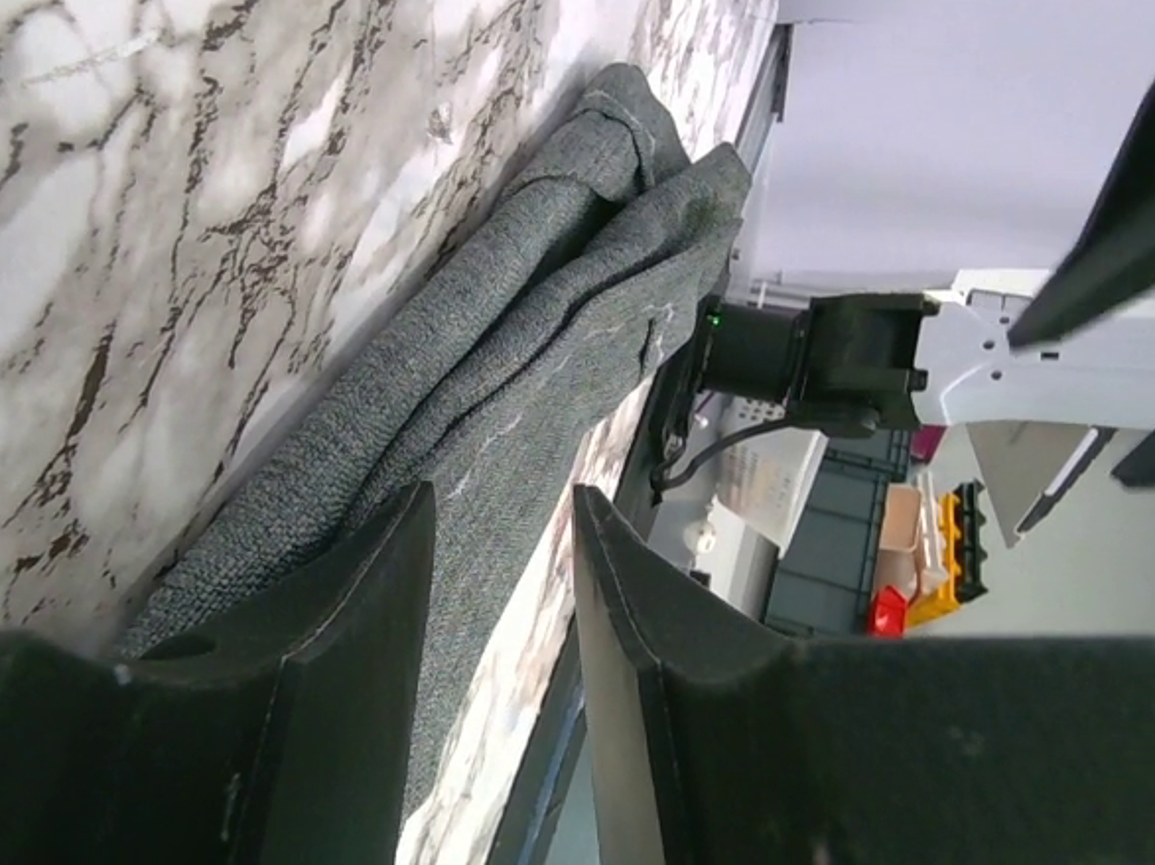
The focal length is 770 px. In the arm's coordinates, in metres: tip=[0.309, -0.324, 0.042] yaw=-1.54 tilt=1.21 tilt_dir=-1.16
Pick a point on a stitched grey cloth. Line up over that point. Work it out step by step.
Stitched grey cloth: pixel (570, 294)
Going straight down, the gripper lands at: (449, 486)
Offset right in the picture ≈ 0.051 m
Offset up in the picture ≈ 0.022 m
Picture right, in the arm's axes = (cos(yaw), sin(yaw)) = (cos(-1.54), sin(-1.54)) = (0.031, -1.000)
Picture up, in the arm's axes = (-sin(yaw), cos(yaw)) = (1.000, 0.031)
Move = offset right × picture right + offset up × picture up = 0.051 × (0.031, -1.000) + 0.022 × (1.000, 0.031) = (0.024, -0.050) m
Goal = tip + move = (0.309, -0.324) + (0.024, -0.050) = (0.333, -0.374) m
Length of the move = √(0.024² + (-0.050)²) = 0.055 m
Lined up to begin with (within 0.02 m)? 0.055 ≥ 0.02, so no
